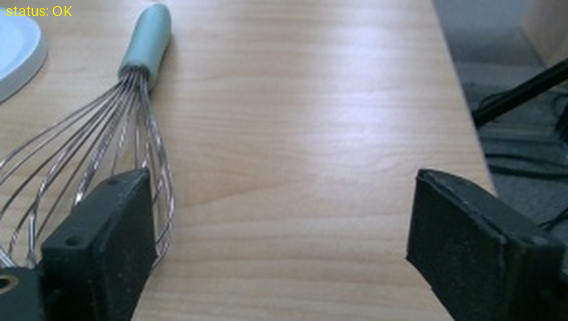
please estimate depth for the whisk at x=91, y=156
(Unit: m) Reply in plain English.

Its depth is about 0.21 m.

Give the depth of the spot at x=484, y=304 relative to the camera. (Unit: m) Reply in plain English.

It's 0.08 m away.

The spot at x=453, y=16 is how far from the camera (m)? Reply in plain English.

Roughly 2.14 m.

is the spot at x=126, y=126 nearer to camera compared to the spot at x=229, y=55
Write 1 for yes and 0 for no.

1

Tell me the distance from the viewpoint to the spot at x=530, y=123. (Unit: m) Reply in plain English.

It's 1.46 m away.

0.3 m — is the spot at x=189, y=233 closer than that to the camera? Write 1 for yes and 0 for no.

1

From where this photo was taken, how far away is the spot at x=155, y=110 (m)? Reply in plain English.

Somewhere near 0.25 m.

